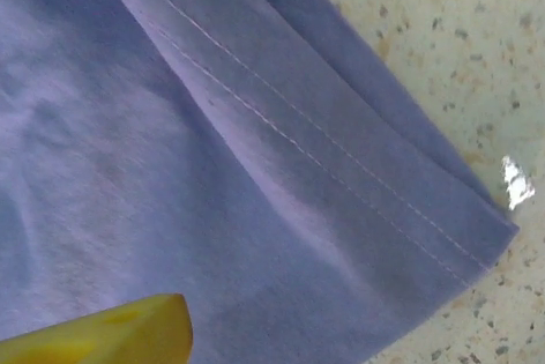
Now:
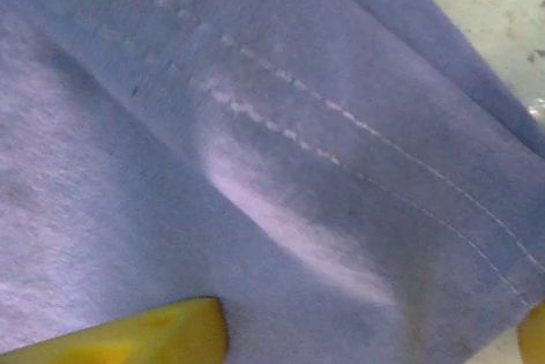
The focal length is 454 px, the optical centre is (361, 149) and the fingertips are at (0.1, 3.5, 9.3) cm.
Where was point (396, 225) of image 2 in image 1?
[364, 223]
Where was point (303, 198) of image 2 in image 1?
[295, 187]
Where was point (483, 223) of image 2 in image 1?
[419, 223]
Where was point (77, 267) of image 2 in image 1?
[135, 231]
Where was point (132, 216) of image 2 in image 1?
[180, 196]
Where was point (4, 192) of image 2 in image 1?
[103, 168]
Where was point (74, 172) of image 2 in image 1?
[147, 161]
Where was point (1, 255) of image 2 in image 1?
[90, 213]
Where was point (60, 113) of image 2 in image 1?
[148, 121]
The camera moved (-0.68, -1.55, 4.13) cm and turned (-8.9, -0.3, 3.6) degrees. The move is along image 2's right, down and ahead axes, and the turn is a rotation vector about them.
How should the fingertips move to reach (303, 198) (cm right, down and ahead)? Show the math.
Same point in image 1: (295, 187)
Lens distortion: small
With the camera's turn undone = (295, 187) rotated by (8.9, 0.3, -3.6) degrees = (298, 120)
Disparity in y = 120 - 198 = -78 px
Pixels from centre = 120 - 149 = -29 px
Depth = (focal length * move down - pixels from centre * move ahead) / disparity = (454 * (-1.55) - (-29) * 4.13) / (-78) = (-703.7 - (-119.77)) / (-78) = -583.93 / (-78) = 7.5 cm
Right of the camera = (x - centre x) * depth / focal length = (303 - 361) * 7.5 / 454 = -1.0 cm
Down from the camera = (y - centre y) * depth / focal length = (198 - 149) * 7.5 / 454 = 0.8 cm
From the fingertips = (right, down, depth) - fingertips = (-1.0, 0.8, 7.5) - (0.1, 3.5, 9.3) = (-1.1, -2.7, -1.8) cm
Between the fingers? no
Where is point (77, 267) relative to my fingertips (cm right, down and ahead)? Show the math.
Same point in image 1: (135, 231)
Lens distortion: small
With the camera's turn undone = (135, 231) rotated by (8.9, 0.3, -3.6) degrees = (145, 173)
Disparity in y = 173 - 267 = -94 px
Pixels from centre = 173 - 149 = 24 px
Depth = (focal length * move down - pixels from centre * move ahead) / disparity = (454 * (-1.55) - 24 * 4.13) / (-94) = (-703.7 - 99.12) / (-94) = -802.82 / (-94) = 8.5 cm
Right of the camera = (x - centre x) * depth / focal length = (77 - 361) * 8.5 / 454 = -5.3 cm
Down from the camera = (y - centre y) * depth / focal length = (267 - 149) * 8.5 / 454 = 2.2 cm
From the fingertips = (right, down, depth) - fingertips = (-5.3, 2.2, 8.5) - (0.1, 3.5, 9.3) = (-5.4, -1.3, -0.8) cm
Between the fingers? no
